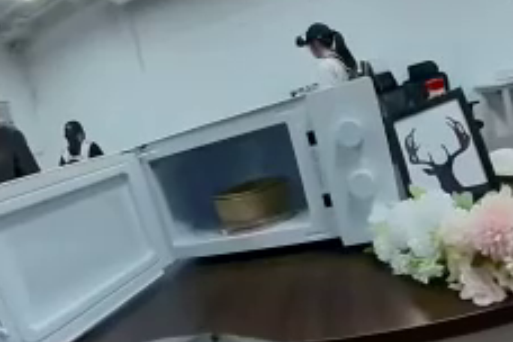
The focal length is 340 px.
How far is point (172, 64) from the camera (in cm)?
410.9
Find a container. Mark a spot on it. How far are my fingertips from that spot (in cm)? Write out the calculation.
Where the fingertips would meet: at (205, 333), depth ≈ 10.7 cm
Container: at (248, 203), depth ≈ 65.7 cm
Ahead = object depth - fingertip depth = 65.7 - 10.7 = 55.0 cm
Right of the fingertips ≈ 5.0 cm
Down from the fingertips ≈ 0.4 cm
Straight-line distance = √(ahead² + right² + down²) = √(55.0² + 5.0² + 0.4²) = 55.2 cm
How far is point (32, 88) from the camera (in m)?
4.683
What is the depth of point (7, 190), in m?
0.414
